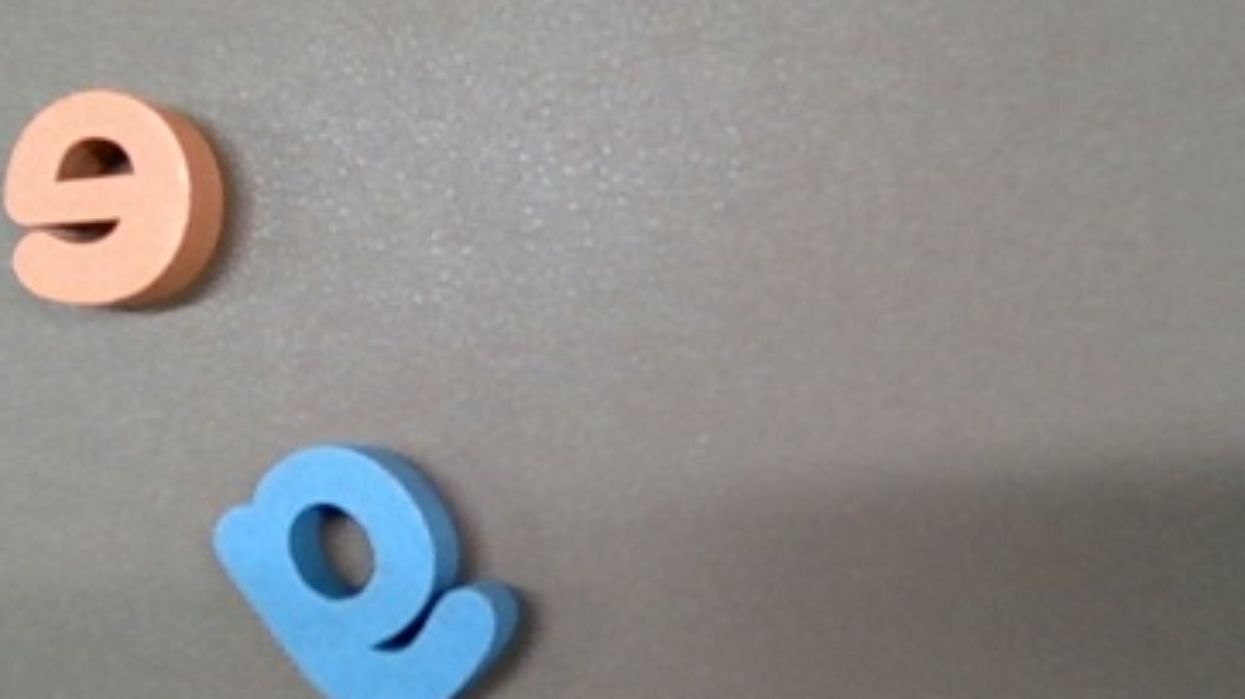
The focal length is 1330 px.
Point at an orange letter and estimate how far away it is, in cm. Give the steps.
Position in the image: (111, 173)
Edges: (5, 197), (221, 197)
Size in pixels = 221 - 5 = 216 px
Actual size ~ 2.7 cm
Distance = focal length * actual size / size in pixels = 1330 * 2.7 / 216 = 16.6 cm
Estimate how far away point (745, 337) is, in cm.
14.9
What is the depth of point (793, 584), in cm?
14.7
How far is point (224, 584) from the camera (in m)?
0.164
